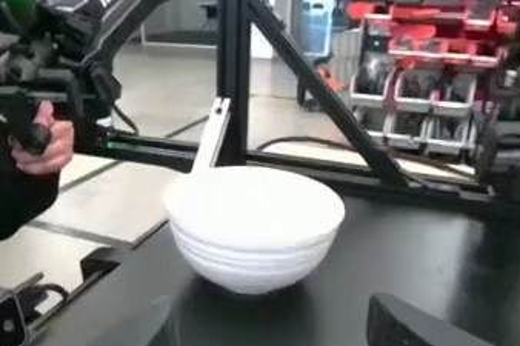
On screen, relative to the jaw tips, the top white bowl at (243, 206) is higher.
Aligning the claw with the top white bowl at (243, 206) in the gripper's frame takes 1 cm to the right and 8 cm down.
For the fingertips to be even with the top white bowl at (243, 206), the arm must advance 33 cm.
